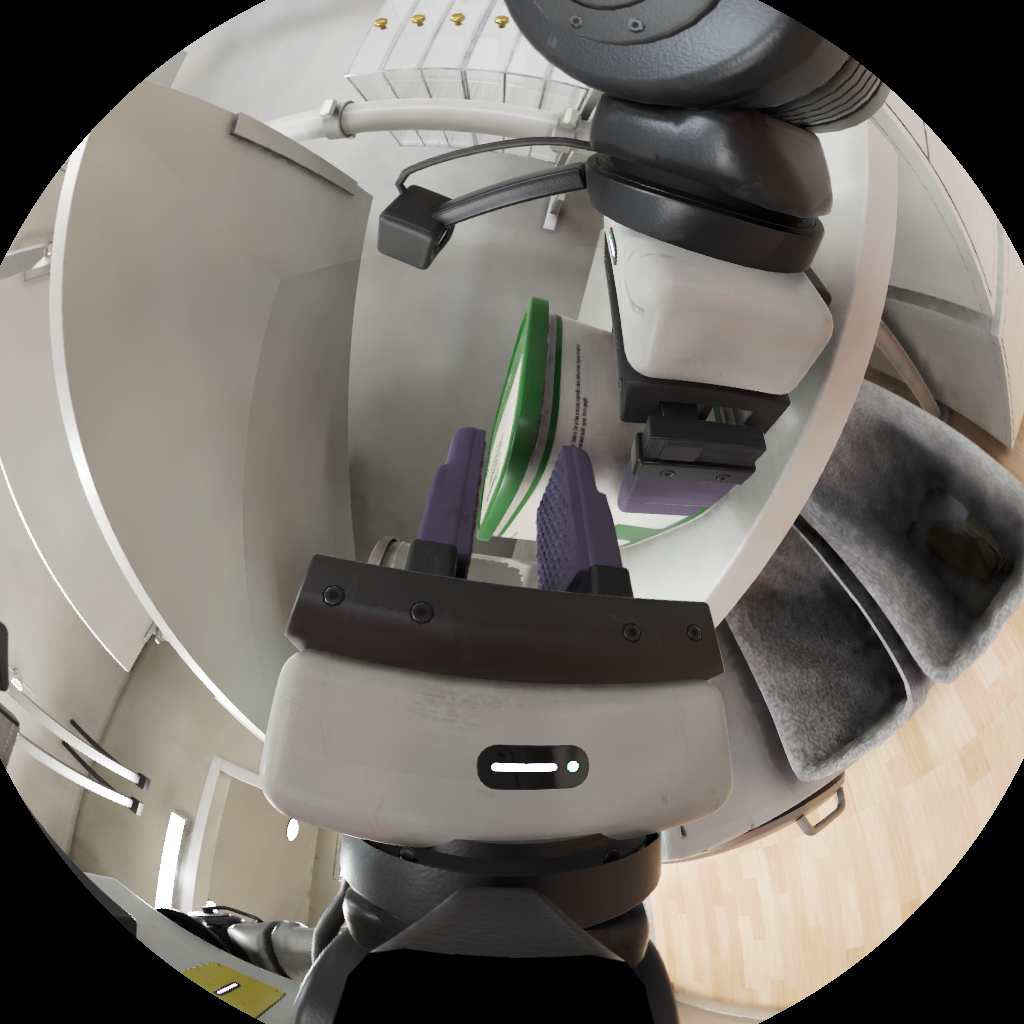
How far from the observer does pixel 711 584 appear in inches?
6.22

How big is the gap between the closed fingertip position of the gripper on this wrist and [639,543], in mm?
153

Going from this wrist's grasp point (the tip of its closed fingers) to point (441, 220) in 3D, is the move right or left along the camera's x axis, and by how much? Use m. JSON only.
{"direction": "left", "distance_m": 0.025}

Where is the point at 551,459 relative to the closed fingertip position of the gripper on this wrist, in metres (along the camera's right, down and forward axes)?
(0.015, -0.008, 0.008)

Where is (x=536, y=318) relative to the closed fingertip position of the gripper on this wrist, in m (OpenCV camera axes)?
(0.010, -0.073, 0.007)

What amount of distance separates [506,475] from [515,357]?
0.314ft

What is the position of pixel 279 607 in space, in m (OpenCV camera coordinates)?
(-0.353, 0.145, 0.423)

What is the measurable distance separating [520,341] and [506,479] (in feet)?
0.30

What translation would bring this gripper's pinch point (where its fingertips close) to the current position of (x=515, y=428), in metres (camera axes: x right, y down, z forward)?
(0.001, -0.017, -0.006)

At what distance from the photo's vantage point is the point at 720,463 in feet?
0.30

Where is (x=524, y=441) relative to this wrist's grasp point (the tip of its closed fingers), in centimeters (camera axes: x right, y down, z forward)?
(0.4, -1.3, -0.4)

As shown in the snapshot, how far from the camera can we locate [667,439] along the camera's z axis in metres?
0.09

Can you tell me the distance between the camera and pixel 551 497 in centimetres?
12.2

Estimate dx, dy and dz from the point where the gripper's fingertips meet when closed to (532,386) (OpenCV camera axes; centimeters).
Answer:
(0.7, -3.4, -0.5)

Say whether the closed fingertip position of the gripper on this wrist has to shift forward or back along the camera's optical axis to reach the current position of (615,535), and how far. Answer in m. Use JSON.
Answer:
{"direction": "back", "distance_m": 0.037}

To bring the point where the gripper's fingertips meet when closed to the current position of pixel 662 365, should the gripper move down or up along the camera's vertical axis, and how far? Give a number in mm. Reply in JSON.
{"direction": "up", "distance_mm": 22}

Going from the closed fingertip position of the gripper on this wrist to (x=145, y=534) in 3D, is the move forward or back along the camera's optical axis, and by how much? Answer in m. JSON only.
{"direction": "forward", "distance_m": 0.030}

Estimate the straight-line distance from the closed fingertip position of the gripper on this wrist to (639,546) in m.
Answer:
0.15

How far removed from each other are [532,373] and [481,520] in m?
0.15

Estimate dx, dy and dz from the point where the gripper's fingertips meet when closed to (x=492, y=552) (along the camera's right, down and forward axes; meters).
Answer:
(-0.058, 0.132, 0.863)
